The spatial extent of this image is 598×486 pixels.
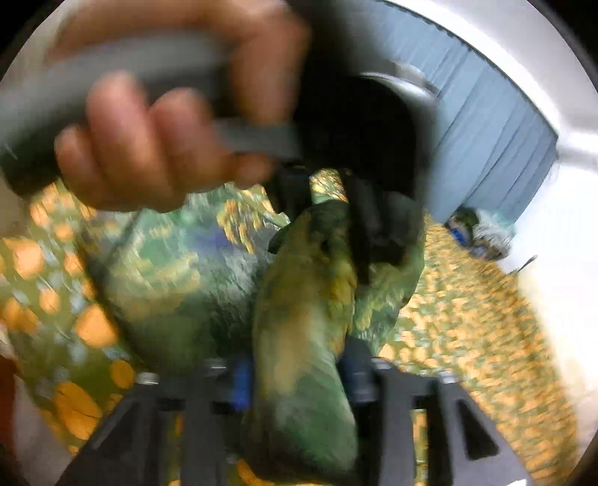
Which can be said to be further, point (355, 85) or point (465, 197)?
point (465, 197)

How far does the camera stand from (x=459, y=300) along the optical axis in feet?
2.238

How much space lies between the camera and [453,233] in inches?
74.47

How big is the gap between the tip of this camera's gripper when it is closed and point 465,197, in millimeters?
2453

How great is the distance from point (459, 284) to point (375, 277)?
952 mm

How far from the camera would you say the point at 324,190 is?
26.32 inches

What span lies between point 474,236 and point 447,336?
1972mm

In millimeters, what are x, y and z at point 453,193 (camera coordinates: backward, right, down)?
(-1788, 1565, -631)

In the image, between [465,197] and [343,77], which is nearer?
[343,77]

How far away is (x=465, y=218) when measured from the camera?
180.4 centimetres

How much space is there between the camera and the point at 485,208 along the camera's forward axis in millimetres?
1769

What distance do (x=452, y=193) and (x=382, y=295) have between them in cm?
233.3

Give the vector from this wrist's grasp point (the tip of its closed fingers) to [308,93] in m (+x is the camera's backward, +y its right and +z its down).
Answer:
(0.076, 0.003, -0.083)

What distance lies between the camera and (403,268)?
12.6 cm

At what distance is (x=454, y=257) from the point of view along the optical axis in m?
1.084

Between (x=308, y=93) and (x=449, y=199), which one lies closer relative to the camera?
(x=308, y=93)

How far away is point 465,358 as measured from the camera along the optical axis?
42.8cm

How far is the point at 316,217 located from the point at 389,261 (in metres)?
0.049

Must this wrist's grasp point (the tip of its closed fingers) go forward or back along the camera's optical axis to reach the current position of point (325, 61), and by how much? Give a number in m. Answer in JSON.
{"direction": "back", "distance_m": 0.084}

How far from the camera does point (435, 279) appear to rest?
0.664 metres

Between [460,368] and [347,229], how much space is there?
0.518 metres

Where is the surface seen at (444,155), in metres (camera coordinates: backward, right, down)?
(-1.685, 1.430, -0.978)

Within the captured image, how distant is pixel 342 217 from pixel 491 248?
2483mm

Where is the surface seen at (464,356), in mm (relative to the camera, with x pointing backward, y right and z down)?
(-431, 438, 254)
